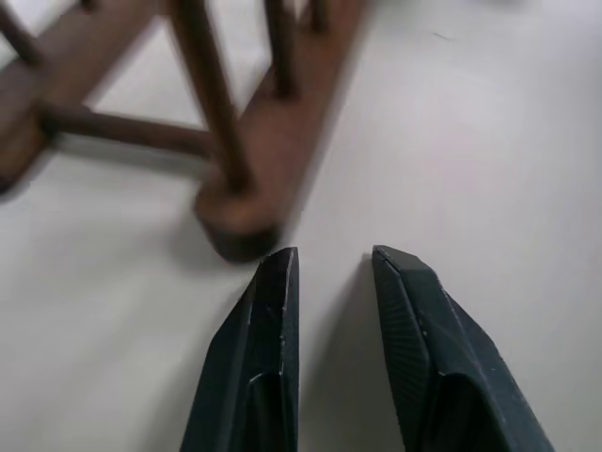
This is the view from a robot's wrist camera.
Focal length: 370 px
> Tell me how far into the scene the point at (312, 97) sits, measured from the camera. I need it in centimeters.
Around 11.9 cm
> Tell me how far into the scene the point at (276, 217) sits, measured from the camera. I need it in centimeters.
Around 9.6 cm
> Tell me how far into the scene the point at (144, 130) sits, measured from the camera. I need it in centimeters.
Around 11.8 cm
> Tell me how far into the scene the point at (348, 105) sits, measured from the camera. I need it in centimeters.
Around 13.5 cm
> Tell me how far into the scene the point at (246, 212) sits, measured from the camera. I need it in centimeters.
Around 9.4 cm
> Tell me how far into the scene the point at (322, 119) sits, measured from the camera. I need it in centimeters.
Around 11.9 cm
